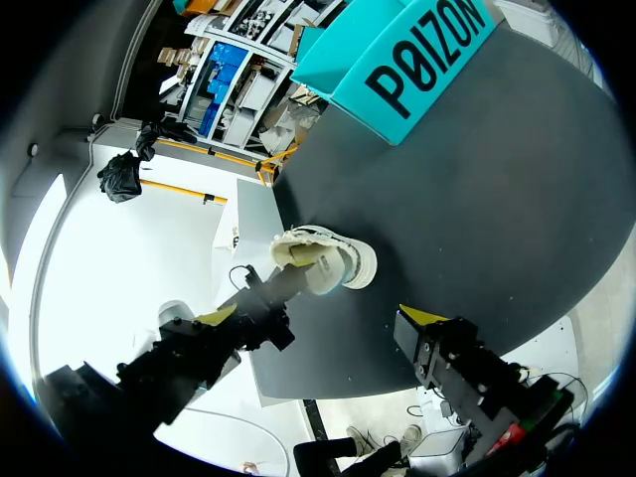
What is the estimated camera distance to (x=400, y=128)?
0.960 ft

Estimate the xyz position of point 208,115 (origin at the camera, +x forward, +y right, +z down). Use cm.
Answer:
(178.3, -123.1, -133.2)

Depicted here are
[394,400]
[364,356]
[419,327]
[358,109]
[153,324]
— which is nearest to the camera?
[419,327]

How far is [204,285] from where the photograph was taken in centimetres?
145.4

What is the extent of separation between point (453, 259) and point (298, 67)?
1.692 ft

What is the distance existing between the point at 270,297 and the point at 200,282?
1.482 meters

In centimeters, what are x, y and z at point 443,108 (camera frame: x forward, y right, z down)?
(24.8, 20.0, -20.7)

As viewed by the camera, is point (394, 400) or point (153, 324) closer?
point (394, 400)

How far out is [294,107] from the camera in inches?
63.79

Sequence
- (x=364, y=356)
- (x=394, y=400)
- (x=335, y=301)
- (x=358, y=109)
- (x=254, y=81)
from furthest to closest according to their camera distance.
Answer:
(x=254, y=81) > (x=394, y=400) > (x=335, y=301) > (x=364, y=356) > (x=358, y=109)

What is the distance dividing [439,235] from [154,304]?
1715mm

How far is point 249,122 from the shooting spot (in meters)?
1.988

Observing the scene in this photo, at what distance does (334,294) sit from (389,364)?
169 mm

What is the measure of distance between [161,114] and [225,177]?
1165 mm

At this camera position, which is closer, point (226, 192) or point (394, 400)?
point (394, 400)

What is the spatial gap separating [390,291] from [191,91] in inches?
95.14

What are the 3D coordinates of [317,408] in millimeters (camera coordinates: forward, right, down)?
(1346, -22, 1476)

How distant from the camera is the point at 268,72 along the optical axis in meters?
1.661

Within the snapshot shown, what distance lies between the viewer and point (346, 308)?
35.8 cm

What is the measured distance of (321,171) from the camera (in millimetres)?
494

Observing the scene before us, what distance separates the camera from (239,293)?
290mm

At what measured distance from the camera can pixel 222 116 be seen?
73.27 inches

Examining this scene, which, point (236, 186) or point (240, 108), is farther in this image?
point (240, 108)
